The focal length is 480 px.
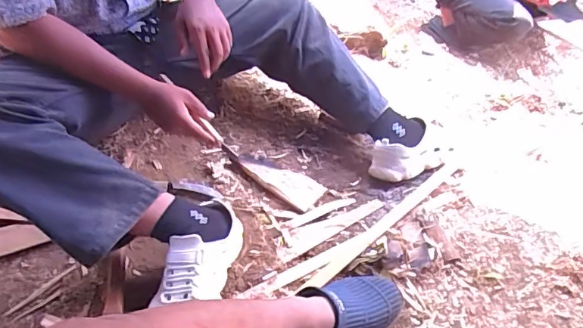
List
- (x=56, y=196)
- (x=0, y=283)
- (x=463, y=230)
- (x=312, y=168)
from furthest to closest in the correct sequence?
(x=312, y=168), (x=463, y=230), (x=0, y=283), (x=56, y=196)

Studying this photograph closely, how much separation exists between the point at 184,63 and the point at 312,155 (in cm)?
34.5

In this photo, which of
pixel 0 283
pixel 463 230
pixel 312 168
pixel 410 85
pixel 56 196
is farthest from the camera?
pixel 410 85

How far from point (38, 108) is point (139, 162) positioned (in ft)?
1.056

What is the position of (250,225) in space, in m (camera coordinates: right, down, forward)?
(-0.078, 0.117, 0.908)

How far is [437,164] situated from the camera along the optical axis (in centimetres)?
107.2

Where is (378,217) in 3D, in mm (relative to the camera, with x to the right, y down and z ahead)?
(171, 105, 944)

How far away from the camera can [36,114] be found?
71.4cm

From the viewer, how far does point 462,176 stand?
1.087 meters

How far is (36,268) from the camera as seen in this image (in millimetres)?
827

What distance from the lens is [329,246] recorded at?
0.880m

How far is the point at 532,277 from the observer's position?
2.803ft

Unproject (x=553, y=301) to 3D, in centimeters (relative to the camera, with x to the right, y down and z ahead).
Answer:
(44.6, 23.5, 81.6)

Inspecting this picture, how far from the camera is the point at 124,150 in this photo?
1024 millimetres

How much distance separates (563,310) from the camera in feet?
2.629

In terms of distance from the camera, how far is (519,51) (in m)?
2.426

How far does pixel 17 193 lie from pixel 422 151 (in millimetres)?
775

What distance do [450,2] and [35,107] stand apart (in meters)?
2.025

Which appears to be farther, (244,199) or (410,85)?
(410,85)

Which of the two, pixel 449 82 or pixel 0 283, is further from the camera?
pixel 449 82

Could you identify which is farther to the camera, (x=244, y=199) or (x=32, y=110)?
(x=244, y=199)

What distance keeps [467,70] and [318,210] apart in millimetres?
1300

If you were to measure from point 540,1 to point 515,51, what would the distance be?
1.358 ft
